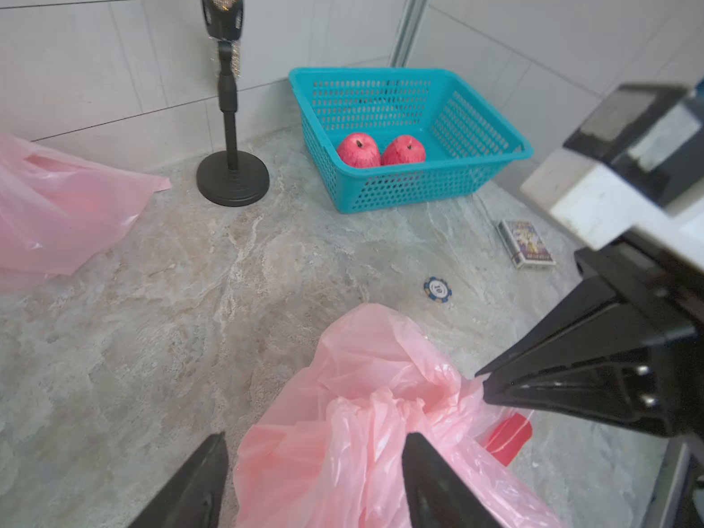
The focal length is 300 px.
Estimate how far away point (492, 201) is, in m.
0.557
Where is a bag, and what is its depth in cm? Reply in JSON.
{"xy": [11, 210], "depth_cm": 25.8}
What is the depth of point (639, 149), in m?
0.110
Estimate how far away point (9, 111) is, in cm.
34.2
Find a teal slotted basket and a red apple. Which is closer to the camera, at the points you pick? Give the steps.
Teal slotted basket: at (382, 102), depth ~ 58.8 cm
Red apple: at (406, 151), depth ~ 48.2 cm
Comparison: 48.2 < 58.8
Closer: red apple
